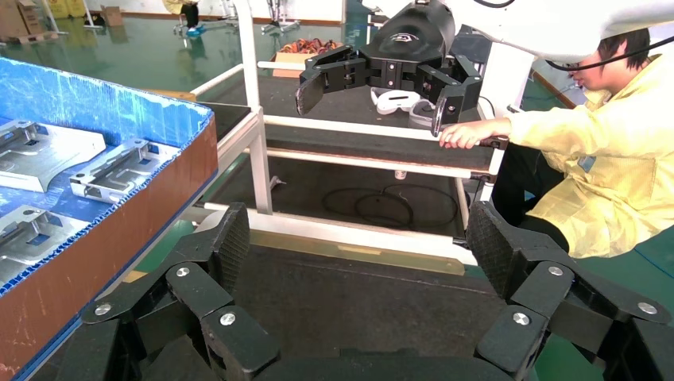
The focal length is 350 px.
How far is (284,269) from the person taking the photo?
606 mm

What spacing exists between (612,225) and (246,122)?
4.082 feet

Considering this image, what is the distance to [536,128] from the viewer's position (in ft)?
3.167

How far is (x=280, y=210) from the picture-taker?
1434 mm

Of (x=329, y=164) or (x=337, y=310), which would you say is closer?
(x=337, y=310)

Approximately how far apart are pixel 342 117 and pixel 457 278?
2.598 feet

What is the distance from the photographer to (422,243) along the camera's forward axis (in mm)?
687

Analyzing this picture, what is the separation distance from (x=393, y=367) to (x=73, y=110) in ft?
1.945

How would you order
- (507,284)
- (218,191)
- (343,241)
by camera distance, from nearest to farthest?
(507,284), (343,241), (218,191)

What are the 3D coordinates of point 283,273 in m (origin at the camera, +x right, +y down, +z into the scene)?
(-0.094, 0.137, 0.599)

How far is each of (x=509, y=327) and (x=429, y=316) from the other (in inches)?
19.66

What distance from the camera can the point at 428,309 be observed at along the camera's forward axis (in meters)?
0.553

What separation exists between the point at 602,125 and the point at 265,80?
1270 millimetres

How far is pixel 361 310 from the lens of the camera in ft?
1.780

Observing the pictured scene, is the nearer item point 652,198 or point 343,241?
point 343,241

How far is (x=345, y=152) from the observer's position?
1074 millimetres

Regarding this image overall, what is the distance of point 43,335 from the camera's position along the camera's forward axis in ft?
0.791

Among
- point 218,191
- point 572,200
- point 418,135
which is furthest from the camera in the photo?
point 218,191

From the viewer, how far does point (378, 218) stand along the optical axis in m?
1.413

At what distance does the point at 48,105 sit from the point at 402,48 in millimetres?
507

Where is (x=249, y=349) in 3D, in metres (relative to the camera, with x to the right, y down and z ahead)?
(-0.019, 0.034, 0.076)

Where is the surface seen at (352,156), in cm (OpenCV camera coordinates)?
(4.5, -11.7, 107.3)

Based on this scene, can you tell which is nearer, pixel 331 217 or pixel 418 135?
pixel 418 135
